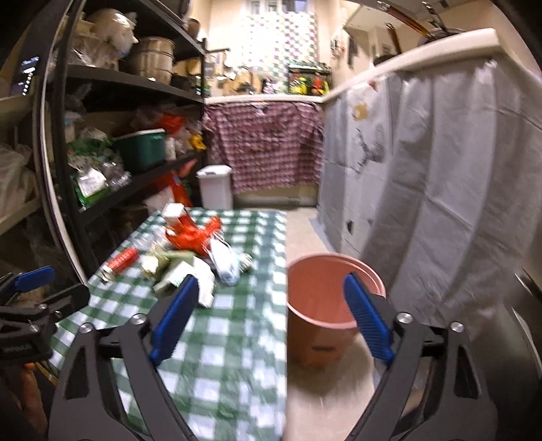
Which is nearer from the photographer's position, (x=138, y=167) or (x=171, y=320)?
(x=171, y=320)

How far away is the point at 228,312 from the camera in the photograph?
331mm

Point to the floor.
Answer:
(325, 400)

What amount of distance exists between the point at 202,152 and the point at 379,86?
114.6cm

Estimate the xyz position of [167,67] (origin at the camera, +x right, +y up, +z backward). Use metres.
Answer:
(-0.529, 0.790, -0.743)

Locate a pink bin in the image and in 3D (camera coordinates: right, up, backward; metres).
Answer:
(325,308), at (0.173, -0.270, -0.602)

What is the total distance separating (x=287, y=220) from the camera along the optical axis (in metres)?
1.410

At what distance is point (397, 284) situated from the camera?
455mm

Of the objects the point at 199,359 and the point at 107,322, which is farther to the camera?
the point at 107,322

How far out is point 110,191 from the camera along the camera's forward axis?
1.581 ft

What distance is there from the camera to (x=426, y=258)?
1.133 feet

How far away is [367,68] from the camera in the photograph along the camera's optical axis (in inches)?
44.71

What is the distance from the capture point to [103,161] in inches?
19.33

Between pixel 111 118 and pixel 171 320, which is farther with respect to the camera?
pixel 111 118

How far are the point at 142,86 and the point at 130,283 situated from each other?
25.81 inches

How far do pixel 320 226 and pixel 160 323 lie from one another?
128.5 cm

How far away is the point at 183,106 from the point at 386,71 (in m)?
1.309

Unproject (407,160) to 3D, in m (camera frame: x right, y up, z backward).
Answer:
(0.320, 0.145, -0.394)

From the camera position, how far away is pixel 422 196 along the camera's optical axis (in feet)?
1.241
